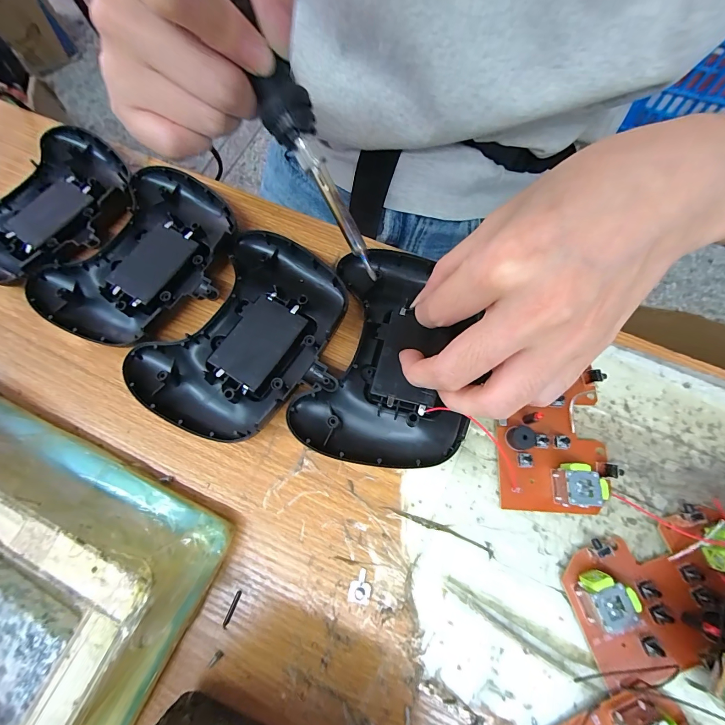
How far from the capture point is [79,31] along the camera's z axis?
163.4cm

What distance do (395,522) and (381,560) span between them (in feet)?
0.06

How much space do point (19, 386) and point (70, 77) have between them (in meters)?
2.07

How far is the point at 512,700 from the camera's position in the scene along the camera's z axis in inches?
5.96

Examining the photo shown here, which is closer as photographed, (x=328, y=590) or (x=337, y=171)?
(x=328, y=590)

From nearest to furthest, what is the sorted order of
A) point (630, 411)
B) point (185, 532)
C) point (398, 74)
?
point (185, 532) < point (630, 411) < point (398, 74)

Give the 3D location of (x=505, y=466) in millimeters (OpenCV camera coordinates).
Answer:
(75, 55, 182)

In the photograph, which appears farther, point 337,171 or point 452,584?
point 337,171

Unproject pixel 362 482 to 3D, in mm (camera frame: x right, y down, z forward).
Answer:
(0, 64, 184)

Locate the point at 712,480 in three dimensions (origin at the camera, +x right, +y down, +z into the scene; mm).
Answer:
(181, 61, 178)

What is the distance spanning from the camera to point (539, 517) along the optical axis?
0.17 m

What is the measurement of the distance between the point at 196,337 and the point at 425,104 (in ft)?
0.65

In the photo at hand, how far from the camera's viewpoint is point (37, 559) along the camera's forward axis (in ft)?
0.46

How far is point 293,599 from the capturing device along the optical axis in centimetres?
16.8

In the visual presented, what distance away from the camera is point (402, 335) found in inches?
7.76

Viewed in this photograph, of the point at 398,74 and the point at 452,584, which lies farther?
the point at 398,74

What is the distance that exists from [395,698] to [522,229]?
204 mm

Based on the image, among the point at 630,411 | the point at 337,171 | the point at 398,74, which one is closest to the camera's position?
the point at 630,411

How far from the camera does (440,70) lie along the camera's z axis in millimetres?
197

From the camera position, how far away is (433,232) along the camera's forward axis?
291mm

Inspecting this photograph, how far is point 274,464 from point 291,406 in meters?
0.04

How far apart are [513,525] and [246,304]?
19.0 centimetres

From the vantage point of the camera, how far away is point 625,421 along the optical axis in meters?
0.19
